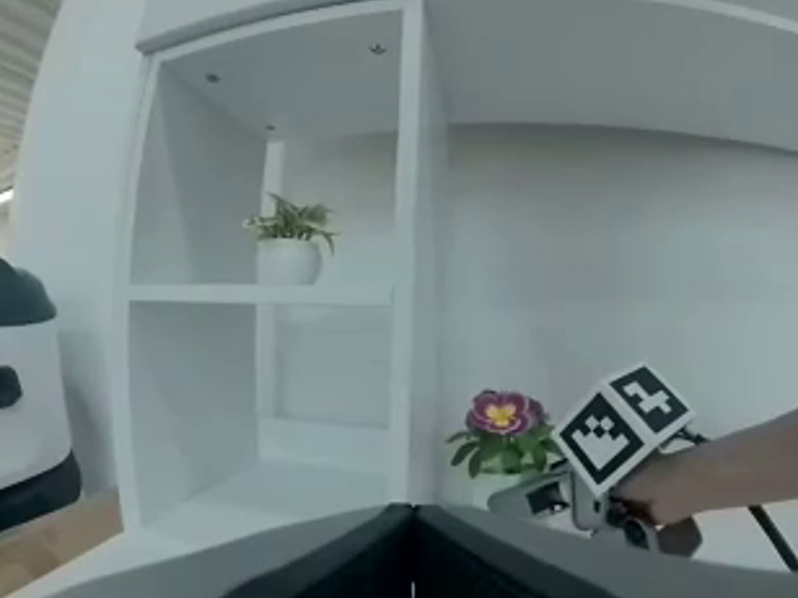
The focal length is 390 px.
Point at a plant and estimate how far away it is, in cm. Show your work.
Pixel: (506, 433)
Opposite edges: (501, 391), (505, 471)
Apparent size = sqrt((505 - 501)**2 + (471 - 391)**2) = 80 px
Real size ~ 8.8 cm
Distance = focal length * real size / apparent size = 390 * 8.8 / 80 = 42.9 cm
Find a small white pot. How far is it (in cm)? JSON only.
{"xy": [281, 260], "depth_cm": 34.2}
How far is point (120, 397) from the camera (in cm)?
32.8
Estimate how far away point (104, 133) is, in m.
0.79
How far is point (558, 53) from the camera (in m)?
0.33
